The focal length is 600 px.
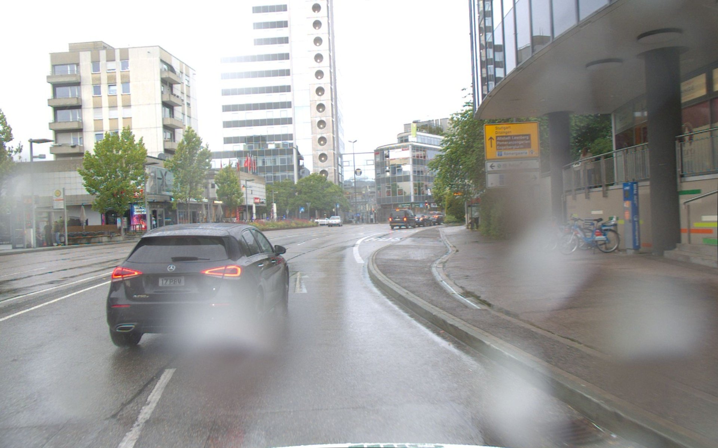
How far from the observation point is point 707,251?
43.5ft

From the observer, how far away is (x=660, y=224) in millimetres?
15224

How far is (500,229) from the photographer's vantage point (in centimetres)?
3167

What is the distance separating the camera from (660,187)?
15.2 meters

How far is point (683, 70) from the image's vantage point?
1756cm

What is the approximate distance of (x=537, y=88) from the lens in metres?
19.2

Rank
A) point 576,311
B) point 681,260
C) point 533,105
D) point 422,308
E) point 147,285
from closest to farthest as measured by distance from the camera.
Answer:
point 147,285 < point 576,311 < point 422,308 < point 681,260 < point 533,105

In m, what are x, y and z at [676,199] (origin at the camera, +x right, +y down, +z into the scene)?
(7.75, -0.51, 15.03)

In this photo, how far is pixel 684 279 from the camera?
10376 mm

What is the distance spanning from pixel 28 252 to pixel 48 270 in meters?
28.9

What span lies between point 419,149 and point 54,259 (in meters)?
23.1

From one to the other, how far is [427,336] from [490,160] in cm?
2111

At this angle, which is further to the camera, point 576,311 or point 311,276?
point 311,276

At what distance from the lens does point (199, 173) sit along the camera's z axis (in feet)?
213

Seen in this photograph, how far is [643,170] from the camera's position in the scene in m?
16.7

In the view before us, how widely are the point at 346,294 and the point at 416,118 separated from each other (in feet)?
57.7

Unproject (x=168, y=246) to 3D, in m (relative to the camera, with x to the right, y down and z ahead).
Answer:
(-2.09, 0.27, 6.42)

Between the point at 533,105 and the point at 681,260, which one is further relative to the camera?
the point at 533,105

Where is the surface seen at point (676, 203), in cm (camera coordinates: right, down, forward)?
(775, -40, 1502)

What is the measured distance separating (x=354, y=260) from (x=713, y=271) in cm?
1175

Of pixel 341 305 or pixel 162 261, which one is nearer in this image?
pixel 162 261

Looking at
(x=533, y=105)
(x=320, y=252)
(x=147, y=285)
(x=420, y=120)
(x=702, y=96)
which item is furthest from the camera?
(x=420, y=120)

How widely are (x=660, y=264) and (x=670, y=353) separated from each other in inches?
311
